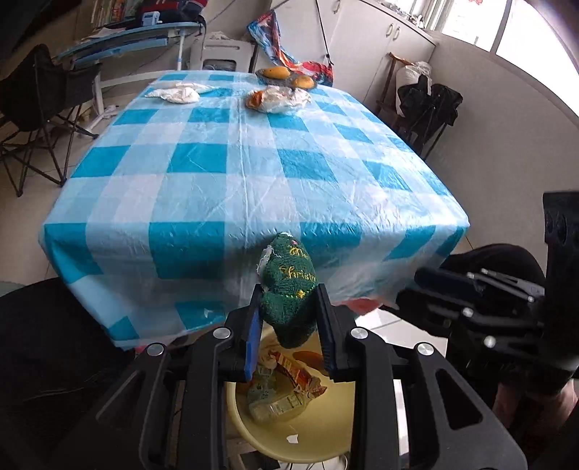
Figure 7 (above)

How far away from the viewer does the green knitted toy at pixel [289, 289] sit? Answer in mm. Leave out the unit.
110

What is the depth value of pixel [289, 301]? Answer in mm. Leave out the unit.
106

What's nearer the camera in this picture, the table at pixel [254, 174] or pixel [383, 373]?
pixel [383, 373]

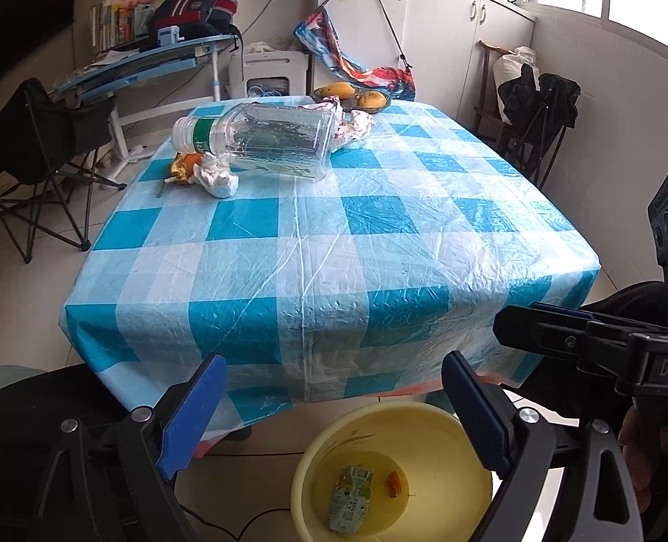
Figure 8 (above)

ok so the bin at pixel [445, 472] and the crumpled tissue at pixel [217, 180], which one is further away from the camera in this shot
bin

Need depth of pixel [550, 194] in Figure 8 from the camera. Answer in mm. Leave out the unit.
1088

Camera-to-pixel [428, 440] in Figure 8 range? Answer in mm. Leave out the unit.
317

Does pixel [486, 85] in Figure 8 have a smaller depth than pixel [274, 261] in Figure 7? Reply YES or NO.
NO.

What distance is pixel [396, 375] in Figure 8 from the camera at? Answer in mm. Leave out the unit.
256

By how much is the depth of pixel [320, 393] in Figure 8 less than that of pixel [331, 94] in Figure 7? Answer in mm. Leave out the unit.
205

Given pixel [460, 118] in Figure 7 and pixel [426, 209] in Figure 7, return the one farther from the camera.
pixel [460, 118] in Figure 7

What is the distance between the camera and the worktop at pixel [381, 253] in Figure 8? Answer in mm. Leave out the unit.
199

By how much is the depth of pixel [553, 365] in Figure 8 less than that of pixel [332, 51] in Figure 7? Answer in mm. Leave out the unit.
740

